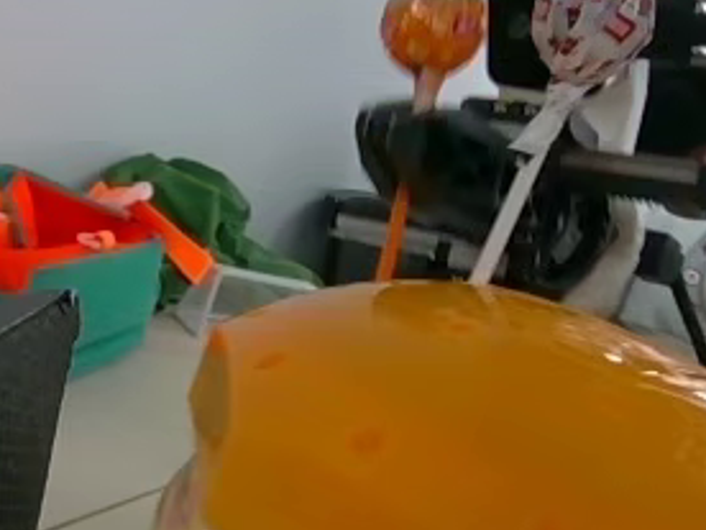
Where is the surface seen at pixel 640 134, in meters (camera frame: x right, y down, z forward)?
(0.087, -0.040, 0.306)

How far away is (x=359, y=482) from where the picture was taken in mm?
136

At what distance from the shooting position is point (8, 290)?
22.88 inches

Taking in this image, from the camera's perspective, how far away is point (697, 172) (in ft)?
0.92

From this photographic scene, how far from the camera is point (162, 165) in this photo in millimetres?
1054

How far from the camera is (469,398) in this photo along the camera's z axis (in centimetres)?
15.1

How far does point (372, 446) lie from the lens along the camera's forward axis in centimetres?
14.1

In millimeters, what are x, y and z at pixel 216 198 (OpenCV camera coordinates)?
(-142, -69, 1047)

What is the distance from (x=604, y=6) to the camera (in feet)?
0.92

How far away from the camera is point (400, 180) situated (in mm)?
275

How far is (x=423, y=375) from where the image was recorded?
15.6 cm

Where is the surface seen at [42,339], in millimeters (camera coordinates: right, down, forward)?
(-28, 7, 91)
